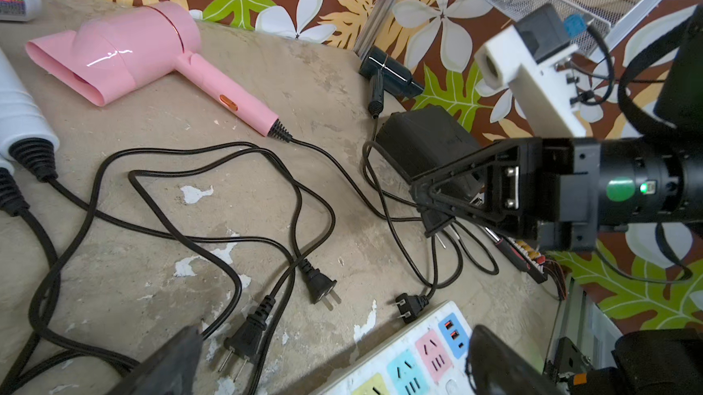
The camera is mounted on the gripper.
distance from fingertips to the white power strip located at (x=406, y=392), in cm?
about 18.1 cm

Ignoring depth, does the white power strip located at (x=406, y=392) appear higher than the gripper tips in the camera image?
no

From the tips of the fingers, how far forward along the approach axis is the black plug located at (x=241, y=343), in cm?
about 6.9 cm

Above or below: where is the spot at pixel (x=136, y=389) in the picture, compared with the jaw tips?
below

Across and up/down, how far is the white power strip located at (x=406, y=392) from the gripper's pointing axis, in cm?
5.8 cm to the right and 15.7 cm down

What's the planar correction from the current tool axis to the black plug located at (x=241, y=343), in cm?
7.1 cm to the left and 9.9 cm down

